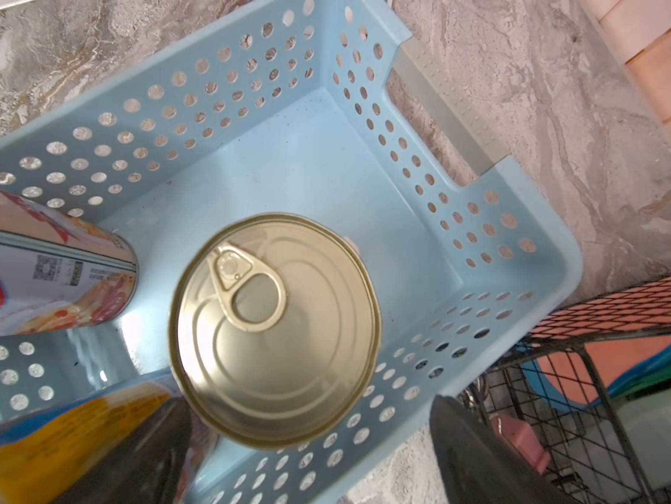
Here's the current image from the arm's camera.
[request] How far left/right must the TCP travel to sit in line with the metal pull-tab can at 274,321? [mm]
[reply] left 14 millimeters
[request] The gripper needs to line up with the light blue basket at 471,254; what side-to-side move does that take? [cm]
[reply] right 10.8 centimeters
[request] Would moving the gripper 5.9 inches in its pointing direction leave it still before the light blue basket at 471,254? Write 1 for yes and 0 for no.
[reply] 0
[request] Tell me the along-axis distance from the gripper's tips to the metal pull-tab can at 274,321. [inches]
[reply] 0.6 inches
